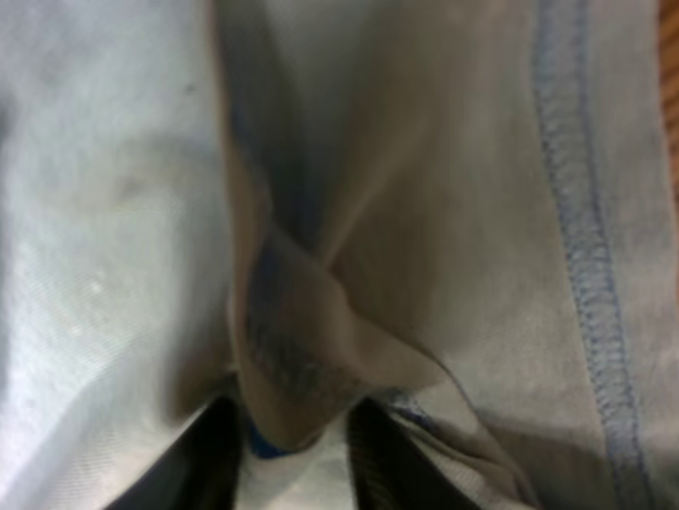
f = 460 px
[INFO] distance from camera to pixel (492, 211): 3.1 inches.
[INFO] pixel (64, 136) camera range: 3.0 inches.
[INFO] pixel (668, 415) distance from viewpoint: 3.7 inches.
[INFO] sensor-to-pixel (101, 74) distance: 2.8 inches.
